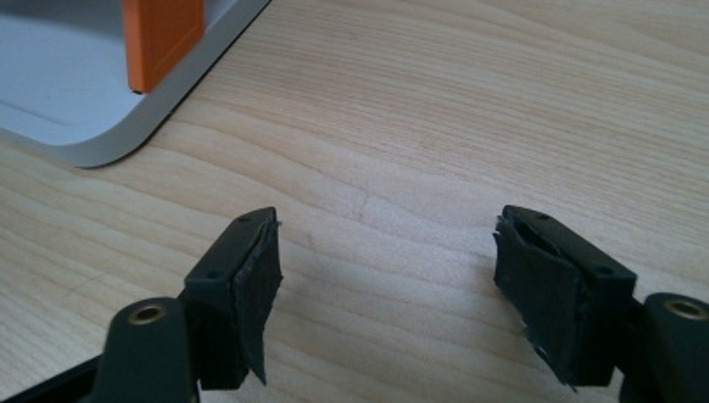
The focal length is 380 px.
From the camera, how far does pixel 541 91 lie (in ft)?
0.460

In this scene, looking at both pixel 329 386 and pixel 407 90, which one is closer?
pixel 329 386

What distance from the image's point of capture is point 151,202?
0.132 m

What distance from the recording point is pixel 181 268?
0.118 metres

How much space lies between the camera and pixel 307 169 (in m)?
0.133

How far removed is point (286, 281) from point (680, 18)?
18.5 centimetres

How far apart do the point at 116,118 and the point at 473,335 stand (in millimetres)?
137

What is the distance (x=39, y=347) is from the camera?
0.358 feet

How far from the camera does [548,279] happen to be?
0.235ft

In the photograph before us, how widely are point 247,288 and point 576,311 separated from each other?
58 mm

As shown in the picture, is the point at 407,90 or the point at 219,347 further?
the point at 407,90

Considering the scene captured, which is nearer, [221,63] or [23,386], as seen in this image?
[23,386]

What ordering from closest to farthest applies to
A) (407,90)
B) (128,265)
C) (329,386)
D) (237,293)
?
(237,293), (329,386), (128,265), (407,90)

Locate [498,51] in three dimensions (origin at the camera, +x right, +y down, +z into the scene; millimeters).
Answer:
(58, -61, 153)

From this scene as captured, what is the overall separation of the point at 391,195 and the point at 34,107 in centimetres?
13.9

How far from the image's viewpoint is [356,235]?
118mm

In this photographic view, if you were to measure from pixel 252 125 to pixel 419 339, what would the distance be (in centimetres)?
9.7

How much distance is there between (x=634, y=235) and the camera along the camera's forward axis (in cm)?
10.9

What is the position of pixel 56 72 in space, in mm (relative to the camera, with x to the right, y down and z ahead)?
(-120, -52, 154)

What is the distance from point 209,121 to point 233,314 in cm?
10.5

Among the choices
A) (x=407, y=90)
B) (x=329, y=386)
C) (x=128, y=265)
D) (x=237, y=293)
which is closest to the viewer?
(x=237, y=293)

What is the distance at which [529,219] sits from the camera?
0.082 meters

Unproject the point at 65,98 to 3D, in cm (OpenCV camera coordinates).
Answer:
(-11.0, -3.9, 14.5)
